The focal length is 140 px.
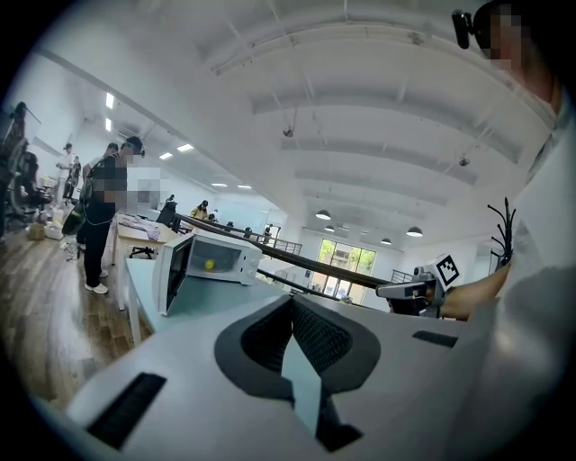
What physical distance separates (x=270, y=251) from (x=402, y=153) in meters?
3.711

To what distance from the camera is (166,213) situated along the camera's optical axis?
210.6 cm

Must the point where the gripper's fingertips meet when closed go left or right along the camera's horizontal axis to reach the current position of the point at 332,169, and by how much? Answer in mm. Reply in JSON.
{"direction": "right", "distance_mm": 1342}

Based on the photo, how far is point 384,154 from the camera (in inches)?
103.17

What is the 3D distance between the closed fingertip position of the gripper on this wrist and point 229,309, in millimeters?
580

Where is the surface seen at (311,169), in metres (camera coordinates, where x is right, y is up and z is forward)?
(0.752, 2.004, 4.301)

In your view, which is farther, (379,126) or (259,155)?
(259,155)

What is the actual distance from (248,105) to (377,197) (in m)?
4.719

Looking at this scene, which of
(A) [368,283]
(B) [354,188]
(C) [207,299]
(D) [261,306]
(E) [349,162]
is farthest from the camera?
(B) [354,188]

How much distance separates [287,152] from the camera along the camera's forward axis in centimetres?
375.0

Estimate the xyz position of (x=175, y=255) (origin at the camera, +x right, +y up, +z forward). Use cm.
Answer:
(-36.6, -8.3, 36.3)

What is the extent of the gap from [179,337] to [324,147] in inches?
155.34

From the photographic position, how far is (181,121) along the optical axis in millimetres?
1285

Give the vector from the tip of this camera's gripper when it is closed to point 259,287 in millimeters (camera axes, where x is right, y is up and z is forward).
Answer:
(-207, -338, 755)

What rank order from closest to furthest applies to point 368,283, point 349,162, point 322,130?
point 368,283 → point 322,130 → point 349,162

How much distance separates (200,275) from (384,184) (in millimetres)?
4868

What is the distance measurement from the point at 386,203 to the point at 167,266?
18.895ft

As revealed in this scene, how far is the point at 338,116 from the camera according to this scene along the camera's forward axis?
2.173 metres

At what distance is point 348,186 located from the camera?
14.393 ft

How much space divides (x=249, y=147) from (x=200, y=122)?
4.071 feet

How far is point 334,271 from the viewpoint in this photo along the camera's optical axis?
3.021ft

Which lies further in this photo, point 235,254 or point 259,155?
point 259,155

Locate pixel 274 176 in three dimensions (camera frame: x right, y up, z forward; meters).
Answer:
(-0.458, 1.586, 3.924)

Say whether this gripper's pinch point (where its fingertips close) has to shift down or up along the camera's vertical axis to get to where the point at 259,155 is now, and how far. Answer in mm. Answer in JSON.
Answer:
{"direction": "up", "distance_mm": 1868}

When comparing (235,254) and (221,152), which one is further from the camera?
(221,152)

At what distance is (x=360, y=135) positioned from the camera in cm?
248.6

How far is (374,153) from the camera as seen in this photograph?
270.4cm
